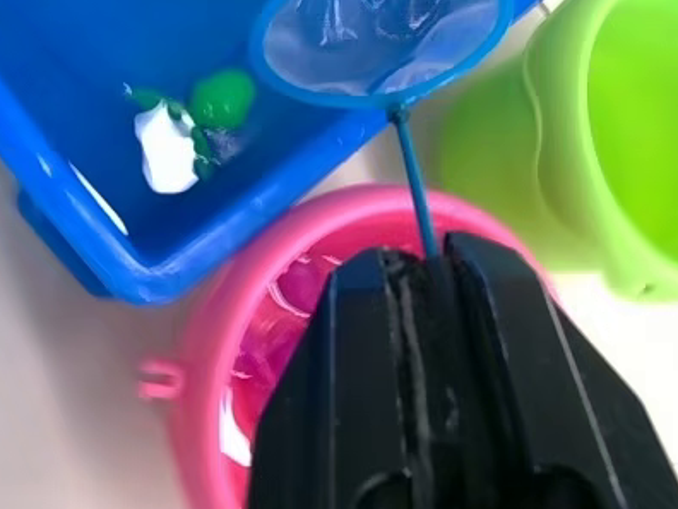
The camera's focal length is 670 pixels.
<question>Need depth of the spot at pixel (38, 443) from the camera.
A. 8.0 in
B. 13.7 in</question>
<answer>A</answer>
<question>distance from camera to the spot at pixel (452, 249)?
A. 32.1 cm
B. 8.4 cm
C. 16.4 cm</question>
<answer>B</answer>
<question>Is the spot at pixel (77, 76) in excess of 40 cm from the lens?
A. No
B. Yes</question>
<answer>A</answer>
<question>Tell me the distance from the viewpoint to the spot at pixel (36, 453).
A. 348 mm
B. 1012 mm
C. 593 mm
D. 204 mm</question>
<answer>D</answer>
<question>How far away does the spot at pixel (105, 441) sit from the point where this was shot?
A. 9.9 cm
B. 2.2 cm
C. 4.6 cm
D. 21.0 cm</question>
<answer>D</answer>
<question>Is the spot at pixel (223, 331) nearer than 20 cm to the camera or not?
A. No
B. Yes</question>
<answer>B</answer>
